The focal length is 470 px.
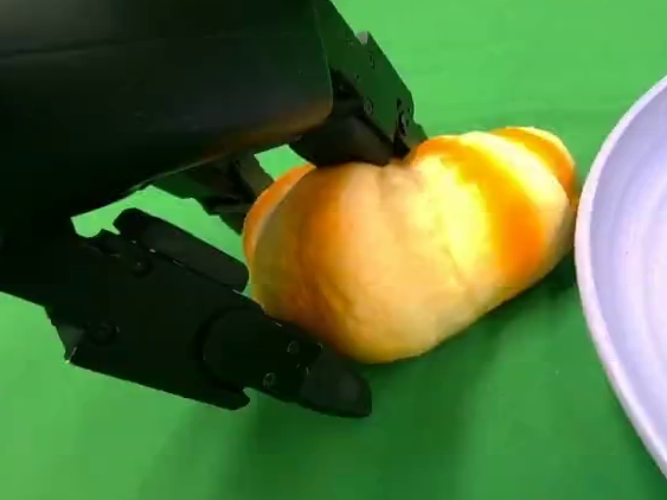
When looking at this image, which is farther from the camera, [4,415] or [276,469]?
[4,415]

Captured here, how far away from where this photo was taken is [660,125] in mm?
132

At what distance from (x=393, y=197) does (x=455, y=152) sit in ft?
0.075

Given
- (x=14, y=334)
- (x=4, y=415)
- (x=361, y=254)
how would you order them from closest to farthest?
(x=361, y=254), (x=4, y=415), (x=14, y=334)

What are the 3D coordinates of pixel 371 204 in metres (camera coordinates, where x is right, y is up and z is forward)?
(0.010, 0.012, 0.121)

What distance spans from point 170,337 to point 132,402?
0.101 meters

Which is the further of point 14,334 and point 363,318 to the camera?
point 14,334

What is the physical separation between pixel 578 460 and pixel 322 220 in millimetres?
81

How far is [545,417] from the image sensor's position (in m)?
0.111

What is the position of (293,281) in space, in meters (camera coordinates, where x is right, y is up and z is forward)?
(-0.011, -0.008, 0.127)

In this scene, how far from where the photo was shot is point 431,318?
0.402 feet

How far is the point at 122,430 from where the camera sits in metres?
0.163

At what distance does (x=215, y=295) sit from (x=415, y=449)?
0.066 m

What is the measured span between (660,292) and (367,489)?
89mm

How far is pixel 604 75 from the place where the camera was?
0.629 ft

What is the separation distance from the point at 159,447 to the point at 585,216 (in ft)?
0.474

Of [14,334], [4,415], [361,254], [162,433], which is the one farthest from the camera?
[14,334]

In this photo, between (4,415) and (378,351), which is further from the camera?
(4,415)

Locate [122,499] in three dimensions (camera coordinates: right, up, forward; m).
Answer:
(-0.065, -0.077, 0.144)

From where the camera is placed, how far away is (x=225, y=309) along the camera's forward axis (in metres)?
0.095

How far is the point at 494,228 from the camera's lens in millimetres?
122

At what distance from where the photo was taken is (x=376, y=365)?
0.141m

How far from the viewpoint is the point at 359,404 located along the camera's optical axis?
0.402 feet
